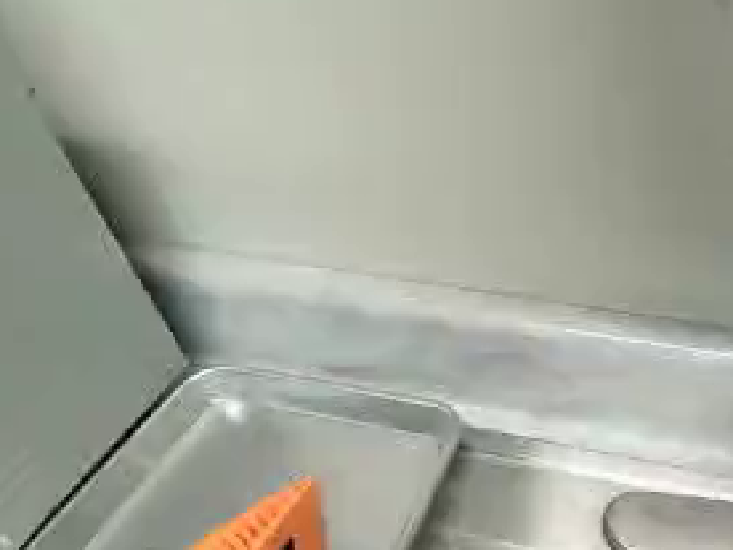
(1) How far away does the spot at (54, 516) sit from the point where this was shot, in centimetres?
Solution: about 46.5 centimetres
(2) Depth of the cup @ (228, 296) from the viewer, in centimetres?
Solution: can't see any cup
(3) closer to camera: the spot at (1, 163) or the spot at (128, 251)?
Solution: the spot at (1, 163)
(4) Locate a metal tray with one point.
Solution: (293, 455)
